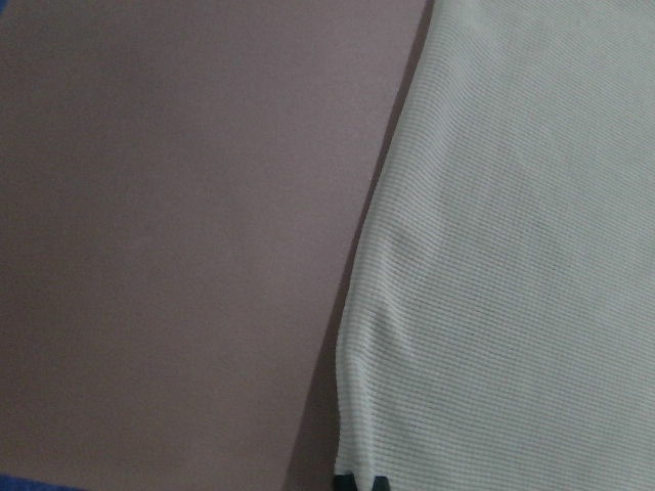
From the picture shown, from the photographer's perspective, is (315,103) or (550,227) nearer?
(315,103)

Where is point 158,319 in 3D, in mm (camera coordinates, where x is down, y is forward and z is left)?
(22, 148, 53)

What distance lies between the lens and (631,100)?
0.782 feet

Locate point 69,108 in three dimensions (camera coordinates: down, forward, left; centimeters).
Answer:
(-4.3, 14.7, 8.0)

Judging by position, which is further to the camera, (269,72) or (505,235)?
(505,235)

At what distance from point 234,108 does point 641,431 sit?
8.73 inches

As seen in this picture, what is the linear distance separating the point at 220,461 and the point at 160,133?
0.11m

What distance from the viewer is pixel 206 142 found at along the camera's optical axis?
0.16 m

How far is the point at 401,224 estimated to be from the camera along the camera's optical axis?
7.07 inches

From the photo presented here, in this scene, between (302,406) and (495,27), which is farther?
(495,27)

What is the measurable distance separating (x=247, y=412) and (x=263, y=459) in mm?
16

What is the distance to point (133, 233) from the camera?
14.9cm

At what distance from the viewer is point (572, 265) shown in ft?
0.69

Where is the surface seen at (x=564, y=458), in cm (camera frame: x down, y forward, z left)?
(8.6, 19.5, -9.7)

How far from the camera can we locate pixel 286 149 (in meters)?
0.17

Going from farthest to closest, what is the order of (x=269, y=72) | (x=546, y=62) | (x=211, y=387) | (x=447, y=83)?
(x=546, y=62), (x=447, y=83), (x=269, y=72), (x=211, y=387)

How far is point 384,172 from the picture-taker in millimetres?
182

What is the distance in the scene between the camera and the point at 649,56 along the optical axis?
0.25 m

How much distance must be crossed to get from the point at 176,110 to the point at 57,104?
3.5 centimetres

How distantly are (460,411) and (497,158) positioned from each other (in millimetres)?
105

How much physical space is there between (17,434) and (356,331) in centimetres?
10.5

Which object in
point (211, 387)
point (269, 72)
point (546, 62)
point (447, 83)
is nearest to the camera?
point (211, 387)

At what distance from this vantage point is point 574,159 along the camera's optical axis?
0.22 m
